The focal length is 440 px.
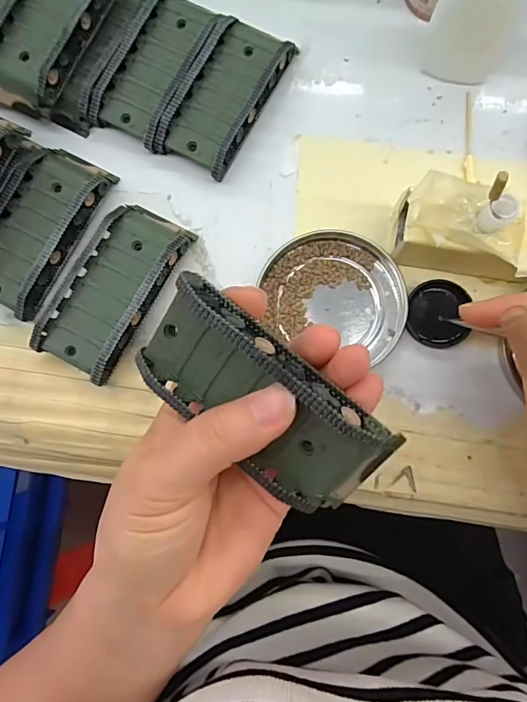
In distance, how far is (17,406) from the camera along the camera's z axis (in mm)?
238

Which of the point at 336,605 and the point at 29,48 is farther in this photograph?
the point at 336,605

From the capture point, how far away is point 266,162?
25.9cm

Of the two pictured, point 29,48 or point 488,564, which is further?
point 488,564

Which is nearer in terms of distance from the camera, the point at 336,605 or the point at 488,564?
the point at 336,605

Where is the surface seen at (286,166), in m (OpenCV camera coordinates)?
(0.014, -0.108, 0.258)

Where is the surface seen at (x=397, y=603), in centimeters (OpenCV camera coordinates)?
(8.7, 16.4, 28.6)

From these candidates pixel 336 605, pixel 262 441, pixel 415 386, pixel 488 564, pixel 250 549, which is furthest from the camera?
pixel 488 564

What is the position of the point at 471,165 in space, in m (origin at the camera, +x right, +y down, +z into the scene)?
(0.119, -0.106, 0.252)

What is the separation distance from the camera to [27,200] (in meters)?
0.25

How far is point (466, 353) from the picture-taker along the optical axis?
23.6 cm

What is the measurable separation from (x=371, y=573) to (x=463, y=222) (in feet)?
0.89

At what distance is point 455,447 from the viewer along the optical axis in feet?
0.75

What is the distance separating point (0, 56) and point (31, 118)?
0.109 feet

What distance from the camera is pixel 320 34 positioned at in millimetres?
273

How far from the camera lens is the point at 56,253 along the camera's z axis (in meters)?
0.24

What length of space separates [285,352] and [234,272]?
10.6cm

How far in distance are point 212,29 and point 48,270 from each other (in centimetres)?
16.5

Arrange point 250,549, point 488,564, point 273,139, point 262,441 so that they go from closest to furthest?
point 262,441
point 250,549
point 273,139
point 488,564

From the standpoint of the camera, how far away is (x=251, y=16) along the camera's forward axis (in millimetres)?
276

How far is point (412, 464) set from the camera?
229mm

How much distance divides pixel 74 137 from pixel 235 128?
10.2 centimetres

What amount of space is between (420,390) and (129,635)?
17.7 centimetres
